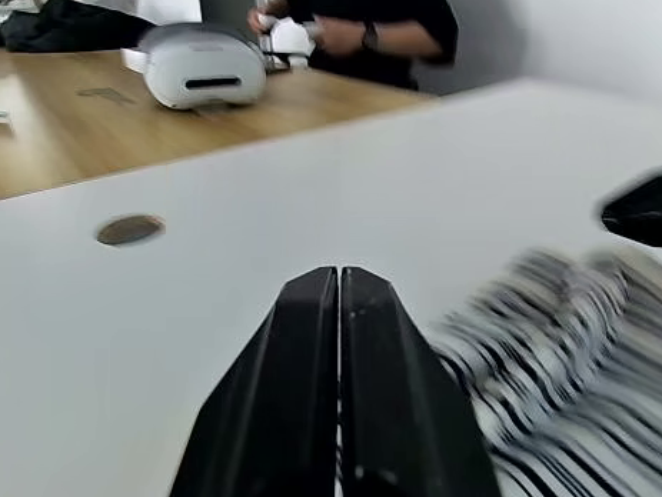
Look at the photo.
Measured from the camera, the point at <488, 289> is 270 millimeters away.
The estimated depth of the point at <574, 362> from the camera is 210 millimeters.
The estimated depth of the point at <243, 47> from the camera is 637 millimeters.
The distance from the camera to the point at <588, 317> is 230 millimeters.
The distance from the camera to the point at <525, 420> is 187 millimeters.
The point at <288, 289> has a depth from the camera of 78 millimeters.
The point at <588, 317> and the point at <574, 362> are 33 millimeters apart.
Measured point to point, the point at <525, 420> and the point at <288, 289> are 160 millimeters apart.
